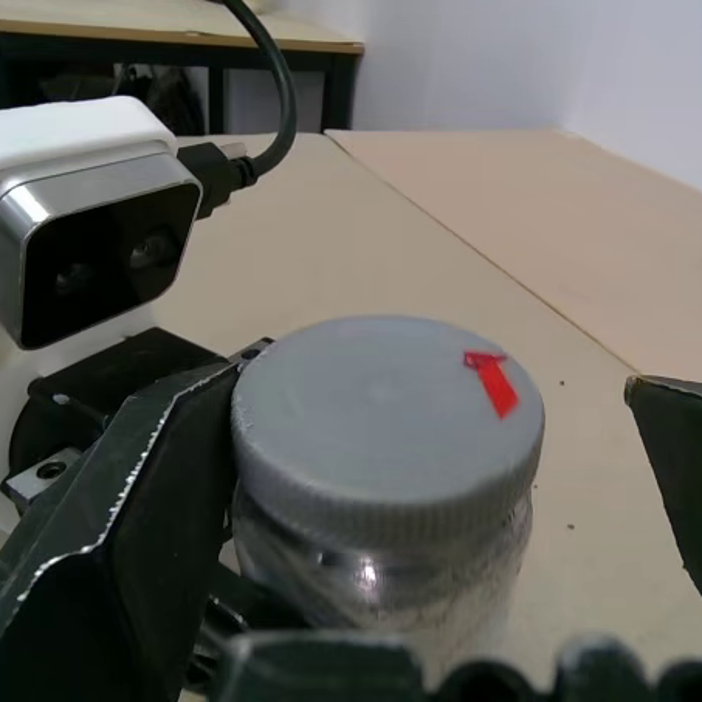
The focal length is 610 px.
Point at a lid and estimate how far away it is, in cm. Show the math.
Pixel: (388, 409)
Endpoints: (233, 432), (541, 432)
Size in pixels = 541 - 233 = 308 px
Actual size ≈ 4.4 cm
Distance from the camera = focal length * actual size / size in pixels = 610 * 4.4 / 308 = 8.7 cm
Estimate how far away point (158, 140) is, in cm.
13.2
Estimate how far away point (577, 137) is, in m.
0.908
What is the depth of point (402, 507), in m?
0.073
